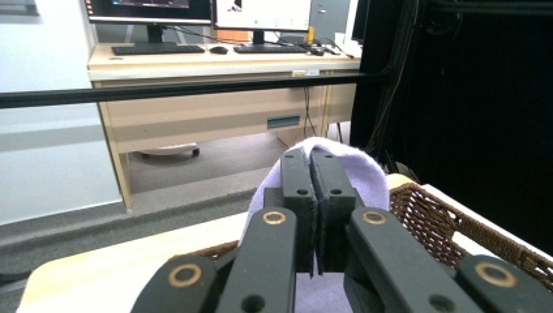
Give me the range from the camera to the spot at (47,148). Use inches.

about 46.9 in

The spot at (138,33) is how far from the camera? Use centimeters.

about 162.9 cm

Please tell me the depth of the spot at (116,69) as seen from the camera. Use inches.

about 46.5 in

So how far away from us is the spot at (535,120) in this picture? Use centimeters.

about 107.3 cm

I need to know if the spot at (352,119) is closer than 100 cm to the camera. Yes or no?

no

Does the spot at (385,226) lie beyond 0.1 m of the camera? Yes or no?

no

